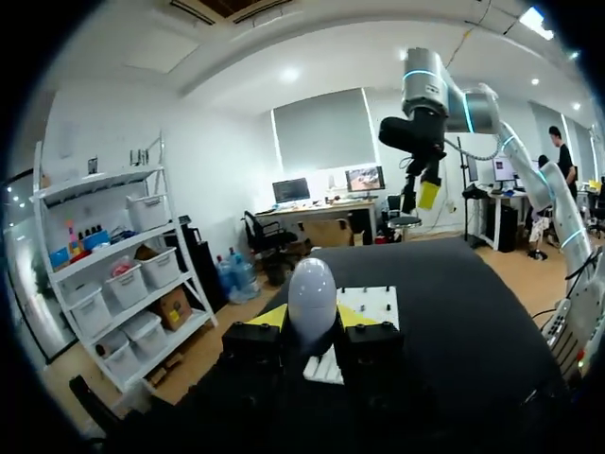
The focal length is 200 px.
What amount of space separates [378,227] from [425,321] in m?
2.144

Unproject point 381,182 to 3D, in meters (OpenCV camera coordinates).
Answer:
(0.921, -0.646, 2.474)

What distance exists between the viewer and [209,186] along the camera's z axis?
2156 mm

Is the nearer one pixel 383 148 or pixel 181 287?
pixel 181 287

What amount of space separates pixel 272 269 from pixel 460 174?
295.0cm

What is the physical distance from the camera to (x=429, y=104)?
0.248 m

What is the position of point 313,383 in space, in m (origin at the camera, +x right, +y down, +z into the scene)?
(0.002, 0.252, 0.258)

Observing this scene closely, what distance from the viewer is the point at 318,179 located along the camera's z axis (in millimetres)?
3051

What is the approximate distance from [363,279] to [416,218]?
149.6cm

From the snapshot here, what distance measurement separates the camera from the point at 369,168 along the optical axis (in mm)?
2507

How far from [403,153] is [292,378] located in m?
2.963

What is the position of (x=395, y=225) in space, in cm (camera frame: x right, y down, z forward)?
(76.3, -4.8, 170.5)

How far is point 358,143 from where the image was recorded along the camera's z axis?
269.9 centimetres

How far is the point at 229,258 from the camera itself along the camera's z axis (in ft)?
6.728

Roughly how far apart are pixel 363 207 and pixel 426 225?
4.049 feet

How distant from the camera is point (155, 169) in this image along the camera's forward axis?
3.666 feet

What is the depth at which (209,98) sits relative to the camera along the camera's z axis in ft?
6.524

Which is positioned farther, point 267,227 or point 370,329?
point 267,227

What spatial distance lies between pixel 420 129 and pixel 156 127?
7.652ft

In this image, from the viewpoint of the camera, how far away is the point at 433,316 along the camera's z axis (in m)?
0.340

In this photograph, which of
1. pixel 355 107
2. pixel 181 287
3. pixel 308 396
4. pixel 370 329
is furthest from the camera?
pixel 355 107

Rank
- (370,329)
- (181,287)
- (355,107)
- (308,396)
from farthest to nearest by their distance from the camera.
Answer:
(355,107)
(181,287)
(308,396)
(370,329)

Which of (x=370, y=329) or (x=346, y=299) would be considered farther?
(x=346, y=299)
